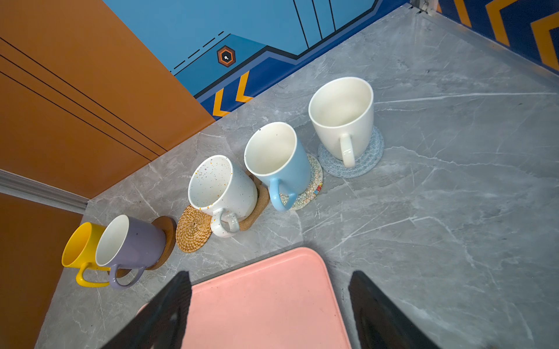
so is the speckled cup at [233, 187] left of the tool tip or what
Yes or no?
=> yes
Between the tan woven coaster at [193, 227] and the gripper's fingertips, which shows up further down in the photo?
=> the gripper's fingertips
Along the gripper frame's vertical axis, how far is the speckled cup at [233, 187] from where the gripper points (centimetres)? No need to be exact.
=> down by 7 cm
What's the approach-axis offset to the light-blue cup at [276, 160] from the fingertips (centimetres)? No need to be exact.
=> approx. 25 cm
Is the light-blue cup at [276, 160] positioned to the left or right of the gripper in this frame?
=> right
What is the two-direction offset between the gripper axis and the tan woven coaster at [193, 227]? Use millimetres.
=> left by 166 mm, down by 205 mm
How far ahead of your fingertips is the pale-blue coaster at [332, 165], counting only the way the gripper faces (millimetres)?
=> approx. 240 mm
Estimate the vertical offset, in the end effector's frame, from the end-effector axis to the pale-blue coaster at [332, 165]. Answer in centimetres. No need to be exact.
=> down by 6 cm
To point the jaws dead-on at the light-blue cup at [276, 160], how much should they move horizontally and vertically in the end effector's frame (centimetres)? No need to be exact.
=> right by 1 cm, down by 5 cm
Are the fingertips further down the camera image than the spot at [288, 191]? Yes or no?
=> yes
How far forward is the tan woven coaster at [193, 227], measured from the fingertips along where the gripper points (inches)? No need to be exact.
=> approx. 10 in
